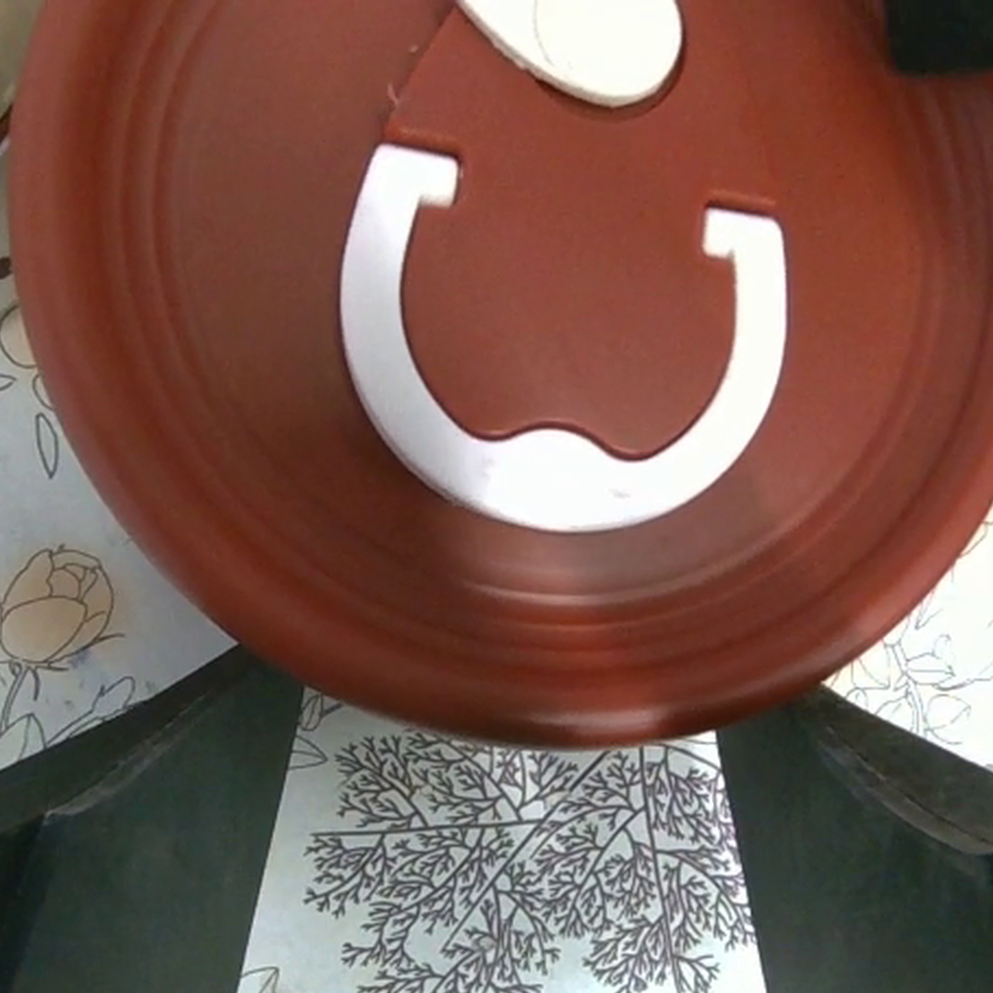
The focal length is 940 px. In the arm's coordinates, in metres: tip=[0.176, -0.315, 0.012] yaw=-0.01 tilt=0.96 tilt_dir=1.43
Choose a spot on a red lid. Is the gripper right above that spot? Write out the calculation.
Red lid: pixel (540, 372)
Where the gripper would land: (508, 652)
Gap right in the image ≈ -0.006 m (measured in the arm's xy plane; from this camera angle, the point appears right of the landing spot)
Gap up in the image ≈ 0.032 m
Image right, in the arm's axes = (cos(yaw), sin(yaw)) = (cos(-0.01), sin(-0.01)) = (1.000, -0.010)
Image up, in the arm's axes = (-sin(yaw), cos(yaw)) = (0.010, 1.000)
Move = gap right × image right + gap up × image up = -0.006 × (1.000, -0.010) + 0.032 × (0.010, 1.000) = (-0.006, 0.032) m
Target = tip + move = (0.176, -0.315) + (-0.006, 0.032) = (0.170, -0.283) m
Length of the move = √((-0.006)² + 0.032²) = 0.033 m
Lined up (within 0.02 m)? 0.033 ≥ 0.02, so no
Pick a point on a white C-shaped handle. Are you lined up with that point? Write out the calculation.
White C-shaped handle: pixel (540, 479)
Where the gripper would land: (508, 652)
Gap right in the image ≈ -0.006 m (measured in the arm's xy plane; from this camera angle, the point appears right of the landing spot)
Gap up in the image ≈ 0.021 m
Image right, in the arm's axes = (cos(yaw), sin(yaw)) = (cos(-0.01), sin(-0.01)) = (1.000, -0.010)
Image up, in the arm's axes = (-sin(yaw), cos(yaw)) = (0.010, 1.000)
Move = gap right × image right + gap up × image up = -0.006 × (1.000, -0.010) + 0.021 × (0.010, 1.000) = (-0.006, 0.021) m
Target = tip + move = (0.176, -0.315) + (-0.006, 0.021) = (0.170, -0.294) m
Length of the move = √((-0.006)² + 0.021²) = 0.022 m
Lined up (within 0.02 m)? 0.022 ≥ 0.02, so no
